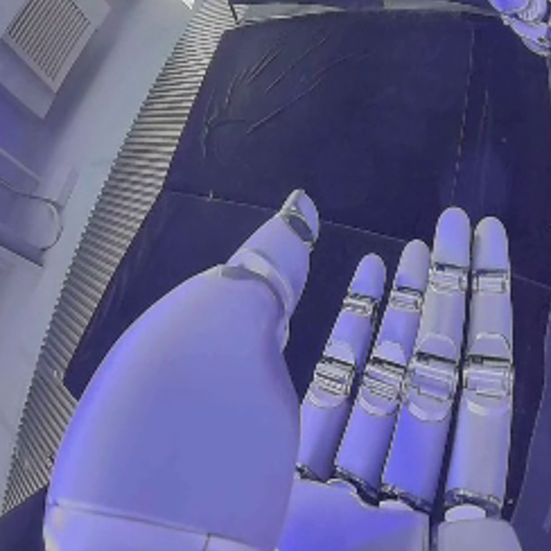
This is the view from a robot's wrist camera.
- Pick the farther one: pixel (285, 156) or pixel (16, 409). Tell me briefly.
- Pixel (16, 409) is deeper.
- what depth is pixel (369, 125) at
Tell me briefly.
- Somewhere near 0.861 m.
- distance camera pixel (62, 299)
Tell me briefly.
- I'd estimate 1.348 m.
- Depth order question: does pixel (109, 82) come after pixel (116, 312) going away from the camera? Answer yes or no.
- Yes
